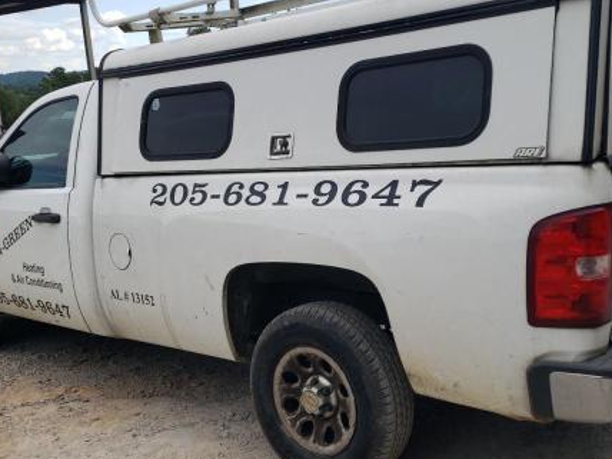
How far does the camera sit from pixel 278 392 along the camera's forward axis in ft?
11.0

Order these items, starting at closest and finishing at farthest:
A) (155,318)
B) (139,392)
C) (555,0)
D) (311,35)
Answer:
(555,0) → (311,35) → (155,318) → (139,392)

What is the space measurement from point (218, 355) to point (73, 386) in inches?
60.4

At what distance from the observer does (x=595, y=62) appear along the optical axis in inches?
95.8

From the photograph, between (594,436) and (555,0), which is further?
(594,436)

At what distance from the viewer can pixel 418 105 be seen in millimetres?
2884

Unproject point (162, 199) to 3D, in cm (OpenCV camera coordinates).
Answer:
(-73, -15, 372)

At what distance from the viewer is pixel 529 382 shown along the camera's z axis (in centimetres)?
255

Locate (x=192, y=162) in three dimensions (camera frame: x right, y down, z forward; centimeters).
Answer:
(-57, -34, 367)

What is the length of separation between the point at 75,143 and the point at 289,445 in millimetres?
2151

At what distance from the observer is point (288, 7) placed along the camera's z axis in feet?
12.3

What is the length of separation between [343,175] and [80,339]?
3.45 metres

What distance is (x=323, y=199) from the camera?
3.05 m

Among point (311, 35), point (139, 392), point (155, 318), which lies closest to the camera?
point (311, 35)

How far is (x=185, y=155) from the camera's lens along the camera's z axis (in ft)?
12.2

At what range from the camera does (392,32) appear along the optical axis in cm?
294

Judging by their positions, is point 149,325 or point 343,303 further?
point 149,325

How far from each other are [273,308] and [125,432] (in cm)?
114

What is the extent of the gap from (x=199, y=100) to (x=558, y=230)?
77.5 inches

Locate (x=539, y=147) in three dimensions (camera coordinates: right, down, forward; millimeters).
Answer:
(817, -285, 2521)

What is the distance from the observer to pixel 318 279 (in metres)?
3.27

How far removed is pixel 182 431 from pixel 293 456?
0.88 metres

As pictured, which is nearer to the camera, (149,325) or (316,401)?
(316,401)
